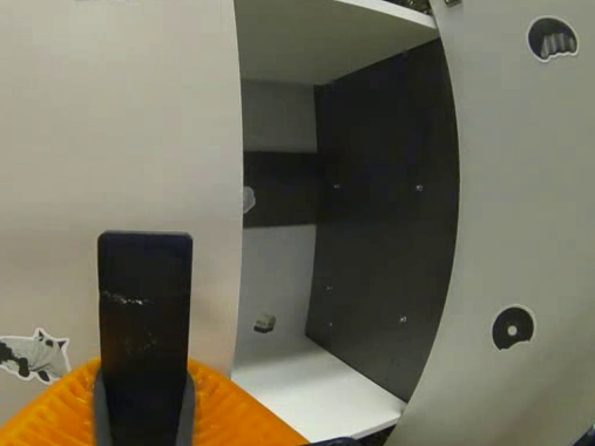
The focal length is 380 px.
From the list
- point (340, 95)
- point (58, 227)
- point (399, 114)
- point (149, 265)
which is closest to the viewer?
point (149, 265)

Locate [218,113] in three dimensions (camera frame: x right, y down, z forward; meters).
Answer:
(-0.033, -0.056, 0.159)

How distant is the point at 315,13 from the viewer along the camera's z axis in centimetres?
26.0

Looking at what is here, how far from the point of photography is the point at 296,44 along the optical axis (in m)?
0.337

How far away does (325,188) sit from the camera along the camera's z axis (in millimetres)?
558

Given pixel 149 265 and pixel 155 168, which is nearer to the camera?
pixel 149 265

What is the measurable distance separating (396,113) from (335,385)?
37.2cm

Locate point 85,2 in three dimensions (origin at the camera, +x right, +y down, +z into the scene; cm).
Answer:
(-9.1, -12.0, 12.8)

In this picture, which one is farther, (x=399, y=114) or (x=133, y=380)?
(x=399, y=114)

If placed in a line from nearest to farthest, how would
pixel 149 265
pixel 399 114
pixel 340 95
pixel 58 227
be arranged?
pixel 149 265 → pixel 58 227 → pixel 399 114 → pixel 340 95

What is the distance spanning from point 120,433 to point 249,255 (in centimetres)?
43.6

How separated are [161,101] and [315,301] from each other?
503mm

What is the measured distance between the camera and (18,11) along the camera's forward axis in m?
0.115

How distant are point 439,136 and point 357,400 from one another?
335 mm

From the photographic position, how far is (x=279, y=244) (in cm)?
57.1

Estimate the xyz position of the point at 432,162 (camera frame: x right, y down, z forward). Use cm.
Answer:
(14.2, -6.1, 36.3)

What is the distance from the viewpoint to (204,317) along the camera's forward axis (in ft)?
0.551

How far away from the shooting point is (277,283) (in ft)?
1.914

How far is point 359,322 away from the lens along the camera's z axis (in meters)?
0.493

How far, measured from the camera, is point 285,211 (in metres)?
0.565

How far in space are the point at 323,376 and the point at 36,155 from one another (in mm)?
469

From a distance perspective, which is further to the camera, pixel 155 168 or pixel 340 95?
pixel 340 95

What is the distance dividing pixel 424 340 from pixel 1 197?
0.401 m
